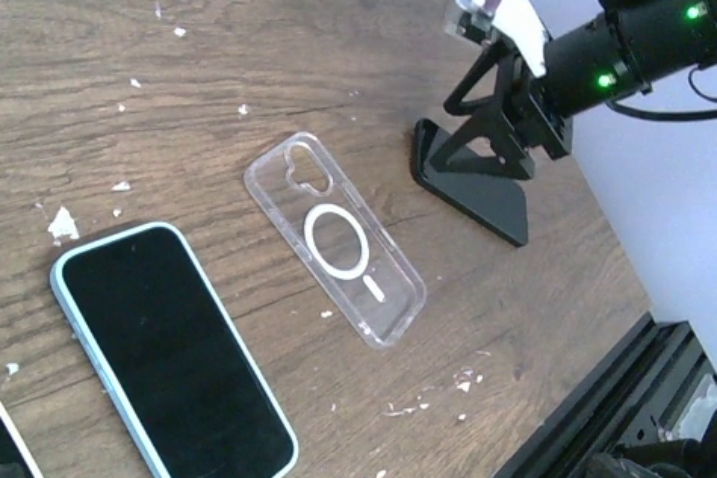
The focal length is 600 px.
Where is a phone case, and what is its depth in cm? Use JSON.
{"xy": [332, 230], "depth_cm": 41.5}
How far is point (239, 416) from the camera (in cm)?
30.8
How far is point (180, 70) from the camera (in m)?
0.386
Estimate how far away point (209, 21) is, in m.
0.420
